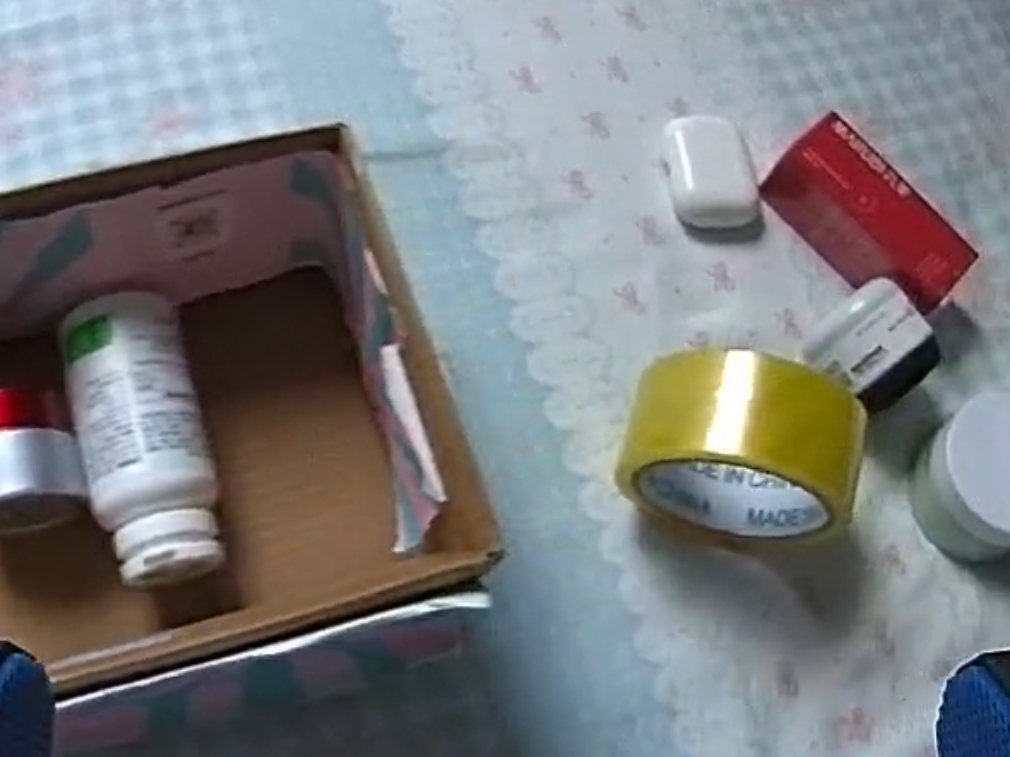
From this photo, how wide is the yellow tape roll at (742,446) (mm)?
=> 88 mm
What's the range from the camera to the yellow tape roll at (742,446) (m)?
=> 0.361 m
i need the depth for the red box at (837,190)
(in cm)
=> 47.0 cm
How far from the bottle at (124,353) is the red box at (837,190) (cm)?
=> 32.0 cm
